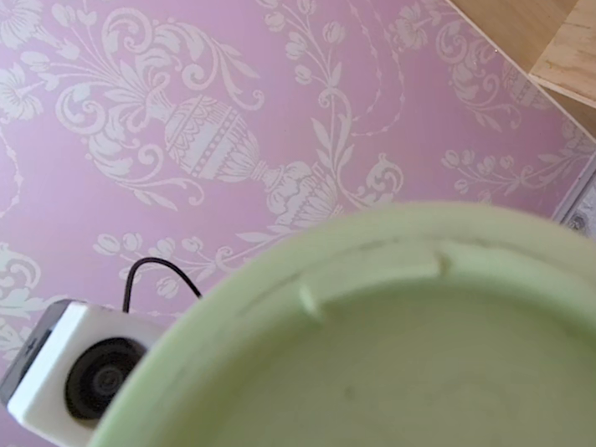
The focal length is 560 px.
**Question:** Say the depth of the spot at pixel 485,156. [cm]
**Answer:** About 69.2 centimetres

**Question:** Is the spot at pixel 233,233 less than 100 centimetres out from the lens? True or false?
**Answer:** True

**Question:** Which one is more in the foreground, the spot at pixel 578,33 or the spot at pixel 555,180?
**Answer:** The spot at pixel 578,33

